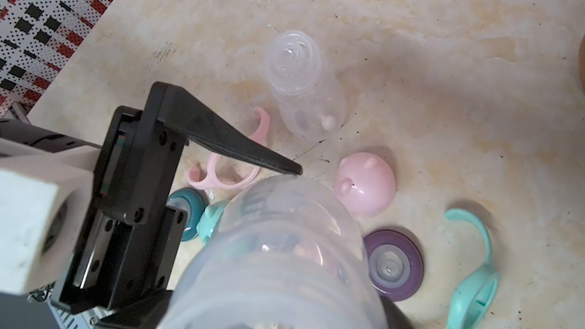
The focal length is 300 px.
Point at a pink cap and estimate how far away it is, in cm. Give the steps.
Location: (363, 186)
Opposite edges: (343, 159), (386, 208)
Apparent span = √((386 − 343)² + (208 − 159)²) = 65 px
Physical span ≈ 6.6 cm
Distance from the camera = focal length × physical span / apparent span = 300 × 6.6 / 65 = 30.5 cm
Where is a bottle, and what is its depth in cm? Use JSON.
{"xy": [307, 91], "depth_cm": 27.2}
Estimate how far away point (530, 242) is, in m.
0.30
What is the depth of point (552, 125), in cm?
31.2
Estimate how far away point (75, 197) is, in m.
0.10
